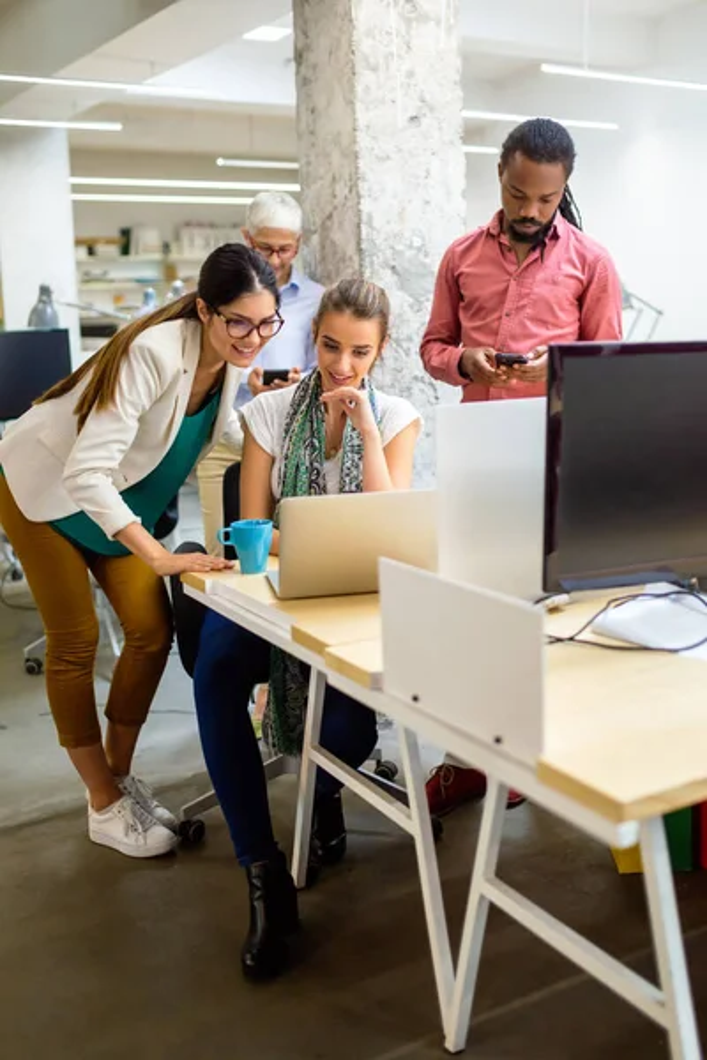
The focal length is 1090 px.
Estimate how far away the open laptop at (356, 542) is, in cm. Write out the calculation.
Endpoints: (268, 572), (437, 562)
Physical size ≈ 25.9 cm
Size in pixels = √((437 − 268)² + (572 − 562)²) = 169 px
Distance = focal length × physical size / size in pixels = 1090 × 25.9 / 169 = 167.0 cm
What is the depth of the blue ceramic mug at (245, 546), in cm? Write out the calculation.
Endpoints: (246, 519), (246, 574)
Physical size ≈ 9.3 cm
Size in pixels = 574 − 519 = 55 px
Distance = focal length × physical size / size in pixels = 1090 × 9.3 / 55 = 184.3 cm
